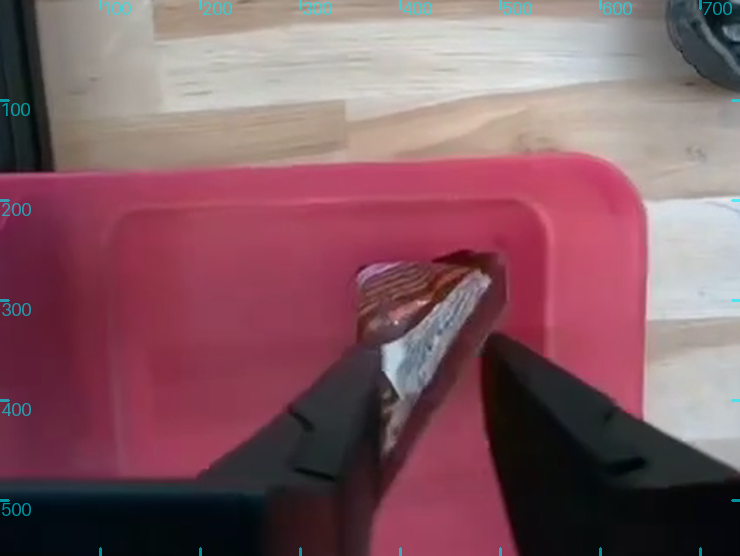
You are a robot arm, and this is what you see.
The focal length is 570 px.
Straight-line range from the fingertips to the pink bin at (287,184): 12 cm.
